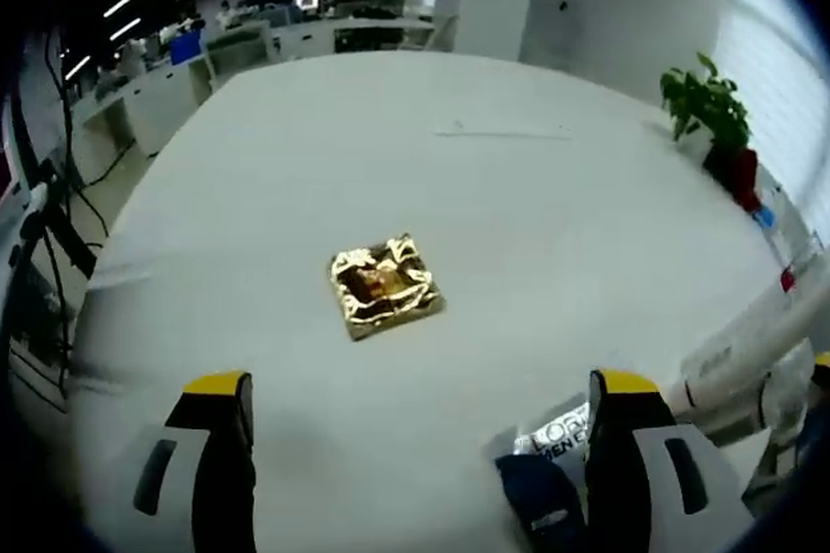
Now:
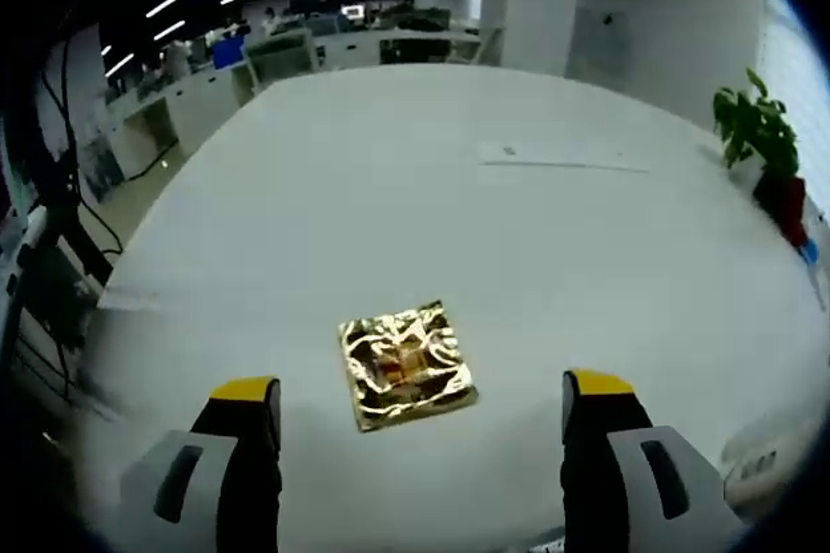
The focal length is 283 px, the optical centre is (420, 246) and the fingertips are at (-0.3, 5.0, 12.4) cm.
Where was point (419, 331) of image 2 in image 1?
[393, 257]
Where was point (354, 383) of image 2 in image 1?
[343, 301]
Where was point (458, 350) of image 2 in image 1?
[425, 270]
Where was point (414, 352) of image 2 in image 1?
[391, 272]
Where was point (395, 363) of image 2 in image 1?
[376, 282]
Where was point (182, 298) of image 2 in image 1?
[172, 265]
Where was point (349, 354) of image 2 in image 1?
[337, 279]
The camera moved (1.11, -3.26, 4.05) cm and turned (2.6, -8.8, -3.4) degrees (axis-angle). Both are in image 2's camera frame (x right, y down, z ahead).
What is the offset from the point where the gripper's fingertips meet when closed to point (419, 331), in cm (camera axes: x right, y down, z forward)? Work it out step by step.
Match in image 1: (393, 257)
Lens distortion: small
With the camera's turn undone = (393, 257) rotated by (-2.6, 8.8, 3.4) degrees = (436, 270)
Parallax in y = 270 - 331 = -61 px
Pixels from centre = 270 - 246 = 24 px
Depth = (focal length * move down - pixels from centre * move ahead) / parallax = (283 * (-3.26) - 24 * 4.05) / (-61) = (-922.58 - 97.2) / (-61) = -1019.78 / (-61) = 16.7 cm
Right of the camera: about -0.1 cm
Down from the camera: about 5.2 cm
From the fingertips = (right, down, depth) - fingertips = (-0.1, 5.2, 16.7) - (-0.3, 5.0, 12.4) = (0.2, 0.2, 4.3) cm
Between the fingers? no
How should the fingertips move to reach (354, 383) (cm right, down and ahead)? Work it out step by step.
Match in image 1: (343, 301)
Lens distortion: too large to triangulate
Depth: about 13.6 cm
Right of the camera: about -3.6 cm
Down from the camera: about 7.4 cm
From the fingertips = (right, down, depth) - fingertips = (-3.6, 7.4, 13.6) - (-0.3, 5.0, 12.4) = (-3.3, 2.4, 1.2) cm
Between the fingers? no
